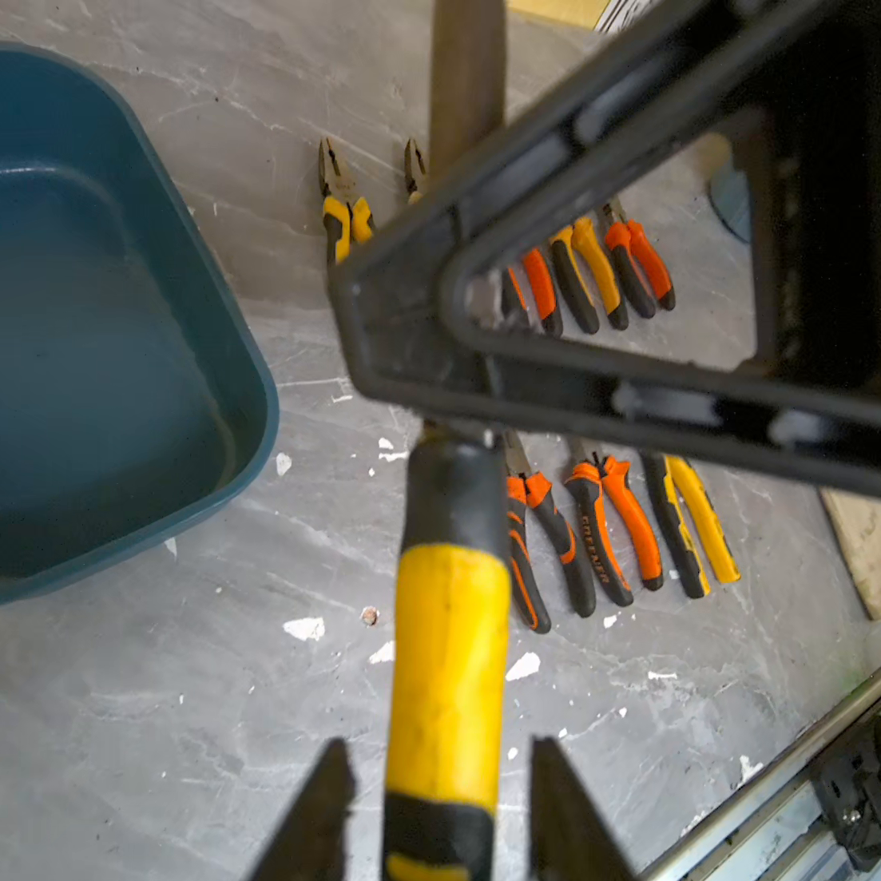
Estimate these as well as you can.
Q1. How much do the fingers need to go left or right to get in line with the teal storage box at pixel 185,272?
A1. 5.2 in left.

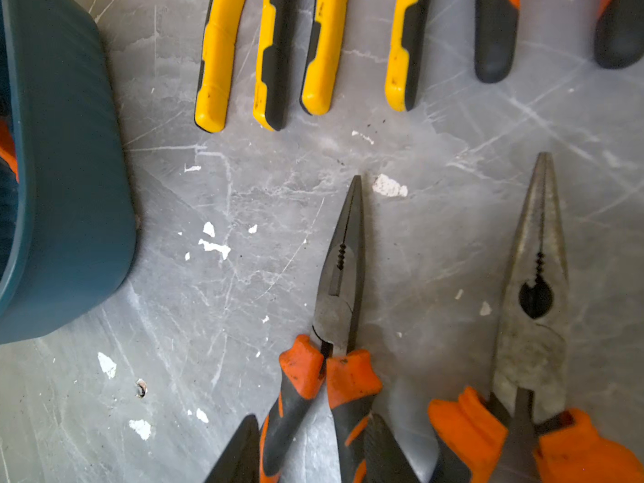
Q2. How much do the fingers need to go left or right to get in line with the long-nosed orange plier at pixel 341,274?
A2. 0.5 in right.

